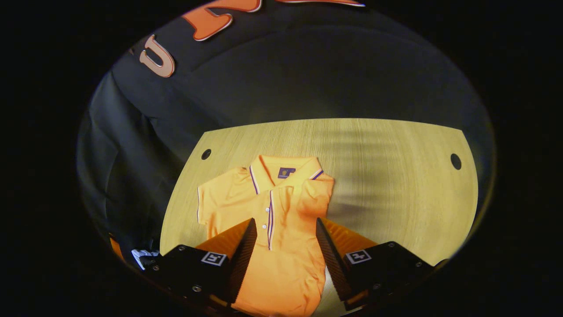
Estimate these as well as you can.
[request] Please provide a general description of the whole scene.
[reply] A wide-angle view shows an orange polo shirt lying on a light wood-grain table, with two gripper fingers reaching in from the bottom of the frame. Behind the table is a dark backdrop with parts of large orange and pale lettering. The corners of the image are black.
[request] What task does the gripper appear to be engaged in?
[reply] It appears to be handling or folding a garment.
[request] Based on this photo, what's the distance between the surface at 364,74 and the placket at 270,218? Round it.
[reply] Roughly 38 cm
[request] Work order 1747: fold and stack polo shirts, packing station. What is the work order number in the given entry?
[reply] 1747
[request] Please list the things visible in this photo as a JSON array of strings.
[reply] ["orange polo shirt", "wood-grain table", "gripper fingers", "dark backdrop with lettering"]
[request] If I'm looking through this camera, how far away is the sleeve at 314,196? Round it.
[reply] Roughly 26 cm
